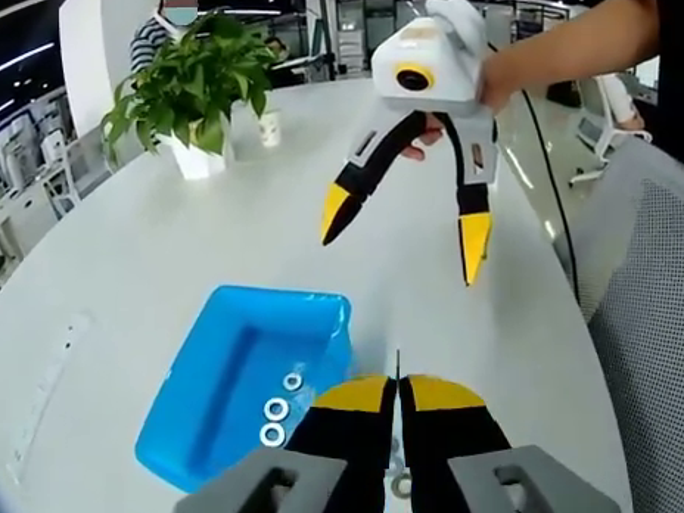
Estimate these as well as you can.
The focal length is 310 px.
* **distance camera to the point at (x=513, y=245):** 316 millimetres
* **the point at (x=552, y=395) camera distance:** 178 millimetres
* **camera distance difference the point at (x=274, y=152) vs the point at (x=407, y=126):** 432 millimetres
* **less depth (the point at (x=472, y=159) vs the point at (x=559, y=126)):** the point at (x=472, y=159)
